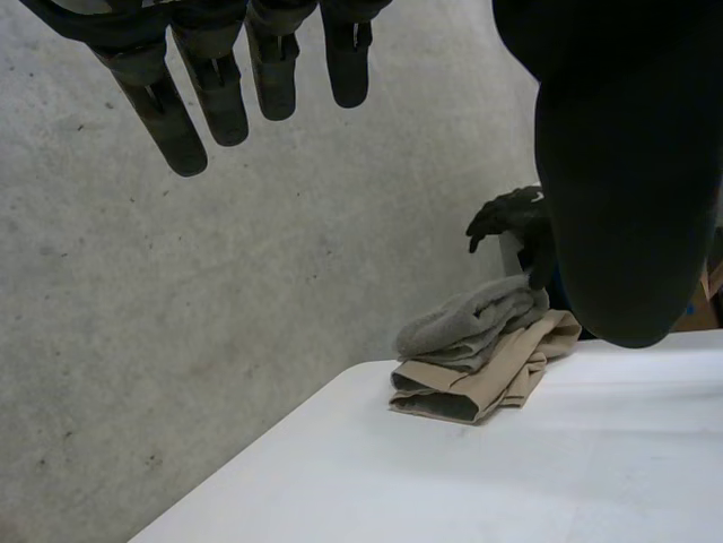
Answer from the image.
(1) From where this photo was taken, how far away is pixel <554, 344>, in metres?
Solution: 0.625 metres.
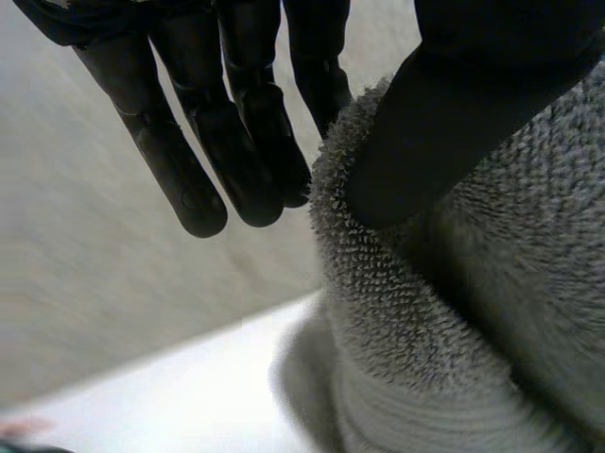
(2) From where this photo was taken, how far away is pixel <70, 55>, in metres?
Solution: 0.549 metres.
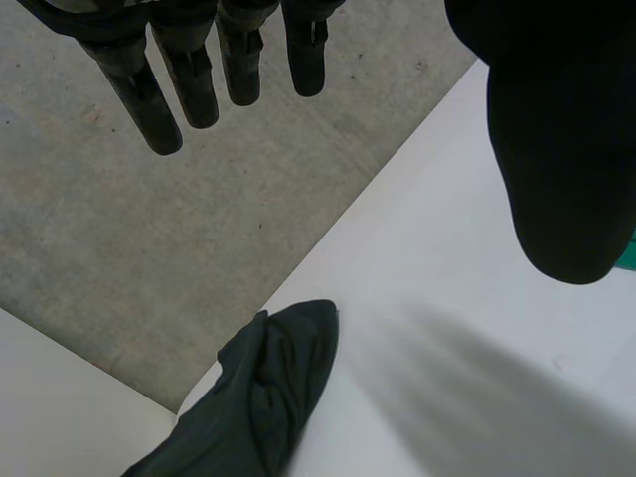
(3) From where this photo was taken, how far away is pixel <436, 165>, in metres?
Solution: 0.543 metres.
